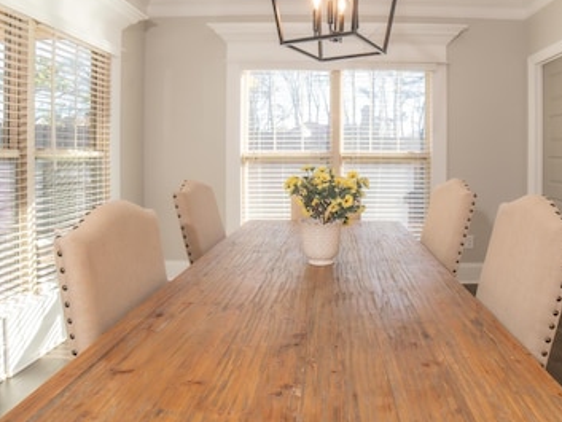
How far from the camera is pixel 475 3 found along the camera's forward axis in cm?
370

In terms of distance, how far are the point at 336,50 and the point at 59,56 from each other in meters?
2.06

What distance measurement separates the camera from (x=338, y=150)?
4111mm

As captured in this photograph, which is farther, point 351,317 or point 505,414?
point 351,317

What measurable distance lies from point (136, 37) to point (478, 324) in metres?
3.76

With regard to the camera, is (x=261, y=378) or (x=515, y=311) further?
(x=515, y=311)

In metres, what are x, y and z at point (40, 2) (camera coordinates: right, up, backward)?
(-1.38, 1.22, -2.80)

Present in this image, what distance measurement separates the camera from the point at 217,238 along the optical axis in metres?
2.59

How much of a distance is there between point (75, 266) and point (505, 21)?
3955 mm

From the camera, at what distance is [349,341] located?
1.10 metres

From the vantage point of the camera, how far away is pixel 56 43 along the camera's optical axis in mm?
3034

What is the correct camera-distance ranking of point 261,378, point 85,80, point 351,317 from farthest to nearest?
point 85,80
point 351,317
point 261,378

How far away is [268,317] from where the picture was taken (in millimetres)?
1290

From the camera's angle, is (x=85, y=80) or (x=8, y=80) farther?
(x=85, y=80)

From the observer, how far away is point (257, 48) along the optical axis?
13.1ft

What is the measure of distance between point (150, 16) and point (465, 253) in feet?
11.5

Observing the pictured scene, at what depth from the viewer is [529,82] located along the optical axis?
3.72 metres

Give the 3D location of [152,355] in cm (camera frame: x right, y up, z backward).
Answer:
(-27, -30, -108)

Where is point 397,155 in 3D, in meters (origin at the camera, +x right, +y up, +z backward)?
(1.06, 0.51, -4.08)

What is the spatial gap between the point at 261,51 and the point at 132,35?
1066 millimetres

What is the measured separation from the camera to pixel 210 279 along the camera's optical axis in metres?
1.68

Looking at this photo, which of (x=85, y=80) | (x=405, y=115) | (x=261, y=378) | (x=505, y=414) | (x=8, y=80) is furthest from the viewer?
(x=405, y=115)

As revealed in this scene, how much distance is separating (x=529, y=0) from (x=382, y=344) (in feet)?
12.3
